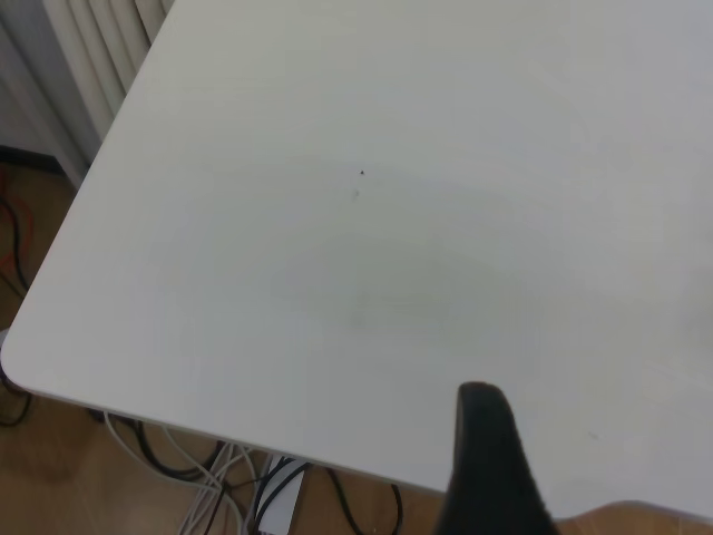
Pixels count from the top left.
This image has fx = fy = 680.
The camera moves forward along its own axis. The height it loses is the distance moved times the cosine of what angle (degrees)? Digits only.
28

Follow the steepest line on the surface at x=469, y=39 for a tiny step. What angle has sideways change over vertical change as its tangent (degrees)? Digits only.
90

